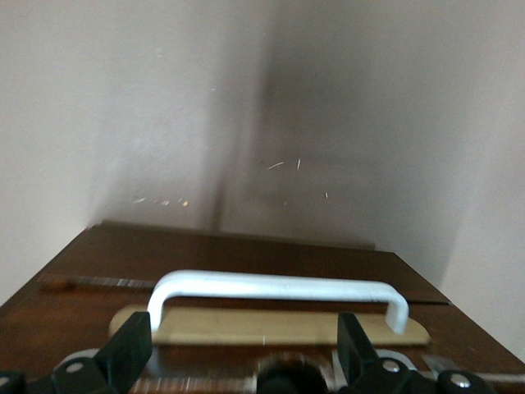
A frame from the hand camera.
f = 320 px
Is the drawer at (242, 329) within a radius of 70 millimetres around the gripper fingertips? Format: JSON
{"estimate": true}
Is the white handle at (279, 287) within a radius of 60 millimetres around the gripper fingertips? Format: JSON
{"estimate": true}
